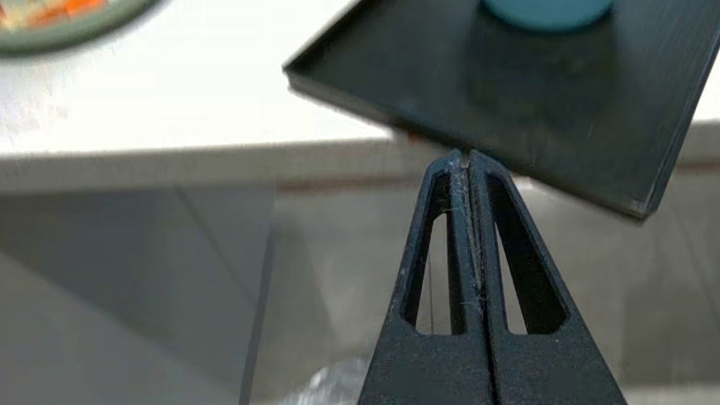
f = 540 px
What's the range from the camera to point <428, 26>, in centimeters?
Roughly 38.6 cm from the viewpoint.
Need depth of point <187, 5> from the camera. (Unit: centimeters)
Its depth is about 44.3 cm.
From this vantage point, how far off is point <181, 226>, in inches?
It's about 30.7 in away.
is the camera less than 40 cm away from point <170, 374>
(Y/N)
N
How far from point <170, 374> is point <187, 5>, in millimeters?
493 mm or so.
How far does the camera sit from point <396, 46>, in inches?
Its depth is about 14.8 in.
